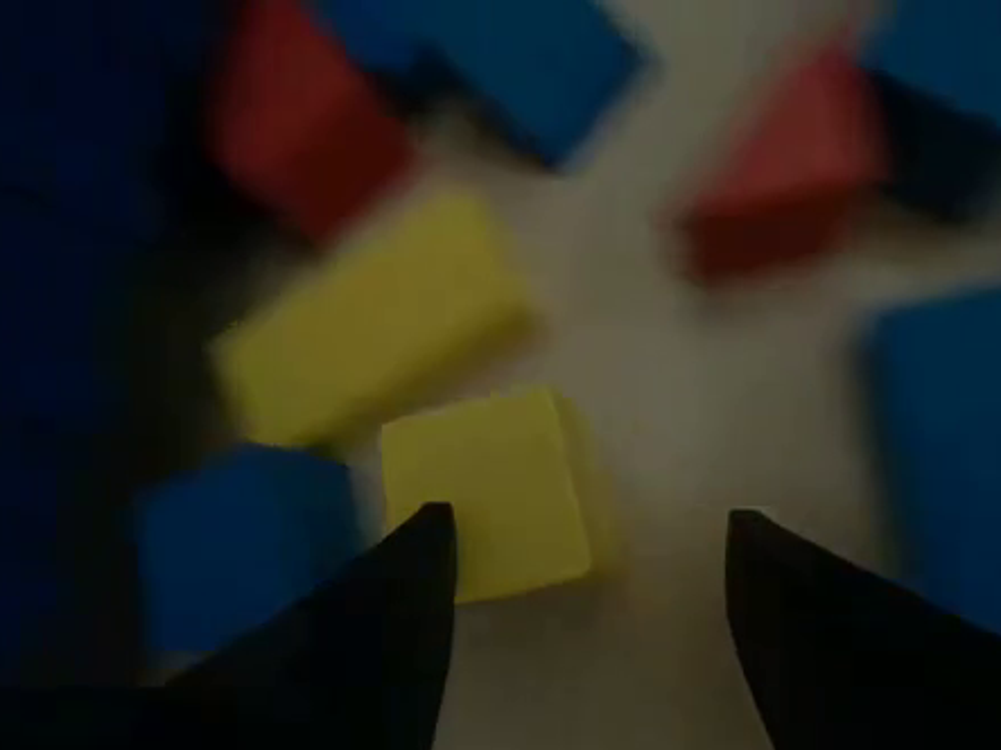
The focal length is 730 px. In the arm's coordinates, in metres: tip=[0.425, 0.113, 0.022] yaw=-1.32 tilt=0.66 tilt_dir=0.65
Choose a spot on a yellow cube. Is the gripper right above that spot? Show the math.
Yellow cube: at (480, 489)
Spot straight below the gripper: (599, 540)
Error right in the picture ≈ -0.016 m
Error up in the picture ≈ 0.007 m
Picture right, in the arm's axes = (cos(yaw), sin(yaw)) = (cos(-1.32), sin(-1.32)) = (0.248, -0.969)
Picture up, in the arm's axes = (-sin(yaw), cos(yaw)) = (0.969, 0.248)
Move = error right × picture right + error up × picture up = -0.016 × (0.248, -0.969) + 0.007 × (0.969, 0.248) = (0.003, 0.017) m
New position = tip + move = (0.425, 0.113) + (0.003, 0.017) = (0.428, 0.130) m
Distance to move = √(0.003² + 0.017²) = 0.017 m
Lined up (within 0.02 m)? 0.017 < 0.02, so yes
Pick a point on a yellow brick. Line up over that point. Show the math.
Yellow brick: at (376, 339)
Spot straight below the gripper: (599, 540)
Error right in the picture ≈ -0.039 m
Error up in the picture ≈ 0.036 m
Picture right, in the arm's axes = (cos(yaw), sin(yaw)) = (cos(-1.32), sin(-1.32)) = (0.248, -0.969)
Picture up, in the arm's axes = (-sin(yaw), cos(yaw)) = (0.969, 0.248)
Move = error right × picture right + error up × picture up = -0.039 × (0.248, -0.969) + 0.036 × (0.969, 0.248) = (0.025, 0.047) m
New position = tip + move = (0.425, 0.113) + (0.025, 0.047) = (0.450, 0.160) m
Distance to move = √(0.025² + 0.047²) = 0.053 m
Lined up to begin with (within 0.02 m)? 0.053 ≥ 0.02, so no
